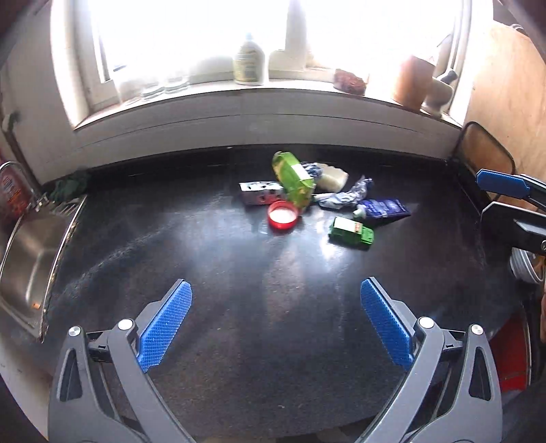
If the arm swaps the places of the red lid and the blue pouch, which way does the blue pouch travel in the image, right or left?
Answer:
Left
Bucketing x into two bins where bin 0 is the left half, which does the blue pouch fall in, column 0 or column 1?
Answer:
Column 1
